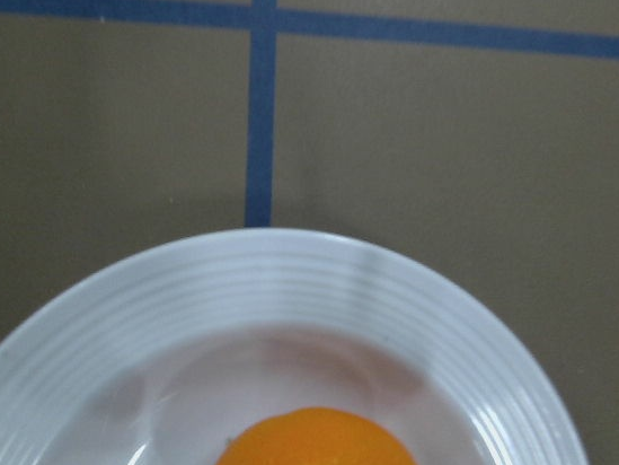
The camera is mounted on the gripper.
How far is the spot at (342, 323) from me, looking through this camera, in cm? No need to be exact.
19
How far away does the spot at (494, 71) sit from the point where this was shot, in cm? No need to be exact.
24
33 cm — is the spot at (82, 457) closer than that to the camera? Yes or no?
Yes
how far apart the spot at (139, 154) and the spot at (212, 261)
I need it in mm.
65
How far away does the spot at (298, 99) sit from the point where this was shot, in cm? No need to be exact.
22
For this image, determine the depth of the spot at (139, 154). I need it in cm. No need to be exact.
21
